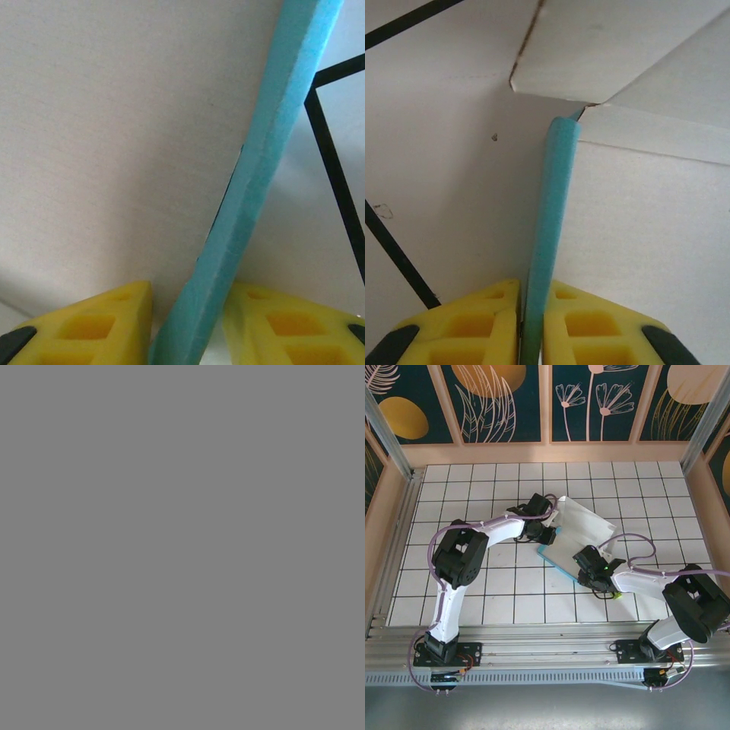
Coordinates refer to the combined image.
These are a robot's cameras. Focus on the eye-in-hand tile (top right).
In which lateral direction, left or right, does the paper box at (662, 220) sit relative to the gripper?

Right

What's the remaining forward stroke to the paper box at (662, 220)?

2.3 centimetres

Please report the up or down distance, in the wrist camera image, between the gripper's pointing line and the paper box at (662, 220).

Up: 1.2 centimetres

